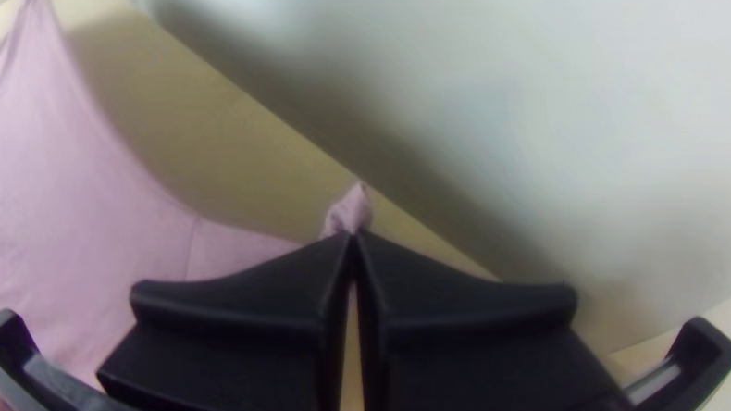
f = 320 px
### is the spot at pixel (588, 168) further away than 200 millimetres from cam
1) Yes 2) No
1

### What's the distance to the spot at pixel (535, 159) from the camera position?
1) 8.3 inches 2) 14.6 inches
2

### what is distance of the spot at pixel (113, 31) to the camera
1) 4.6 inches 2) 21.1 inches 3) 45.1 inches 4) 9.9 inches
4

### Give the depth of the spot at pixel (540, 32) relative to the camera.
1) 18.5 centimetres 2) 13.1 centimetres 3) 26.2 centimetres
3

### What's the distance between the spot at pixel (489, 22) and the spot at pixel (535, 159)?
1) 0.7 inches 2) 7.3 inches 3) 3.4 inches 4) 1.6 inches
2

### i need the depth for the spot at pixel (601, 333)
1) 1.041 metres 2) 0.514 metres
2

